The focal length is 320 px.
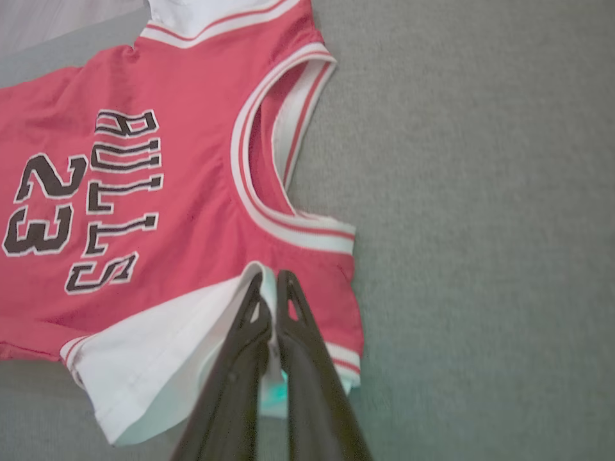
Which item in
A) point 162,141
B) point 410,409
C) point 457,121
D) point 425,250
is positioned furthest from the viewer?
point 162,141

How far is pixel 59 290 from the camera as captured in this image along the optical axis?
0.693 feet

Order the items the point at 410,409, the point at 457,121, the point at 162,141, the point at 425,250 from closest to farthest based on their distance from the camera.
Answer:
the point at 410,409 → the point at 425,250 → the point at 457,121 → the point at 162,141

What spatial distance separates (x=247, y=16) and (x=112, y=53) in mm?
126

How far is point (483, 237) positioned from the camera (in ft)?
0.602

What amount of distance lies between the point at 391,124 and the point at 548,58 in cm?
10.7

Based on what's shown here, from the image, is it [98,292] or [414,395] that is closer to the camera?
[414,395]

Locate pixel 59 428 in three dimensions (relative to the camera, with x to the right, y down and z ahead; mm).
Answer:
(-173, 139, 189)

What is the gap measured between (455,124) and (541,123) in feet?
0.155

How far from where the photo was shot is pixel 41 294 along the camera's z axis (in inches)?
8.40

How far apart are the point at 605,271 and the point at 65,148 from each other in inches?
15.20

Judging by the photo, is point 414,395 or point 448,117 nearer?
point 414,395

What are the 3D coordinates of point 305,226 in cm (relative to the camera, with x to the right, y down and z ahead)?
(-0.2, -0.2, 18.4)

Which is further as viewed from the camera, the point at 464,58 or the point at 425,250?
the point at 464,58

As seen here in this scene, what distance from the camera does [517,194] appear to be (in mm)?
189

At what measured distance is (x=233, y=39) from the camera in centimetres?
26.1

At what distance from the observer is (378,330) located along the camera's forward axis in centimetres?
17.6

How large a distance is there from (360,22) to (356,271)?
19.5 cm

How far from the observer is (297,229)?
18.4 cm

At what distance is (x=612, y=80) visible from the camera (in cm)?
20.8

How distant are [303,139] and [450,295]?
0.435 ft

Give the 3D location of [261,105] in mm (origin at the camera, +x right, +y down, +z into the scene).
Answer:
(-33, -86, 224)

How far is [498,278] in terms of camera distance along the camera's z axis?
0.176 m
